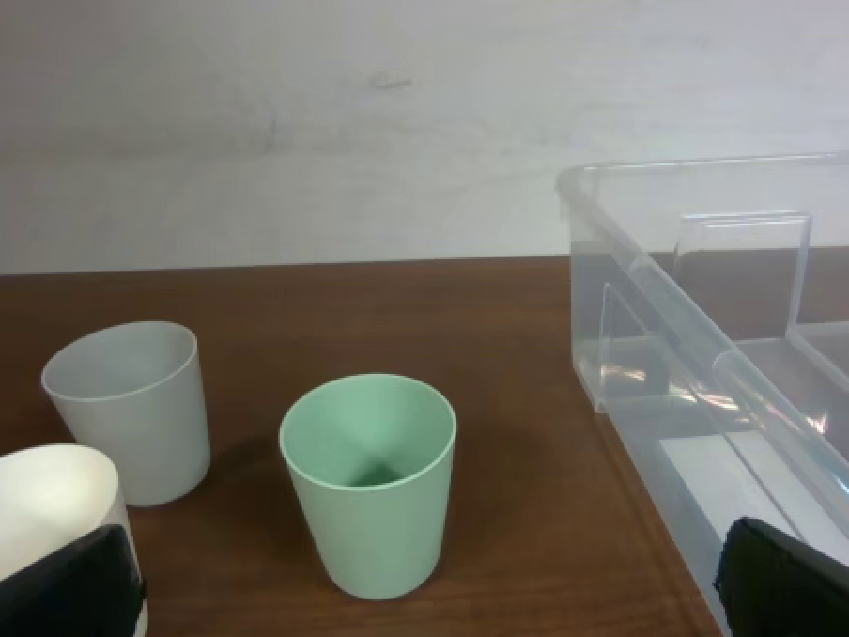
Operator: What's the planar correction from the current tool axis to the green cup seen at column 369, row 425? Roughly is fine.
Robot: Move 3 centimeters to the left and 10 centimeters down.
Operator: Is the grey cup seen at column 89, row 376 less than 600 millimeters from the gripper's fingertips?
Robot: yes
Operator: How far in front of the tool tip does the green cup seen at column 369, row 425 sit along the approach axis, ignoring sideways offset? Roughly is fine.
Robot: 18 centimeters ahead.
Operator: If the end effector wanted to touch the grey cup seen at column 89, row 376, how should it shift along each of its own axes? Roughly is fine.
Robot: Measured from the fingertips in the tool frame, the grey cup seen at column 89, row 376 lies 19 centimeters to the left, 10 centimeters down and 22 centimeters forward.
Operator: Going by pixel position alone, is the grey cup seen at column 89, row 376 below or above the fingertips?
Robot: In the image, the grey cup seen at column 89, row 376 is above the fingertips.
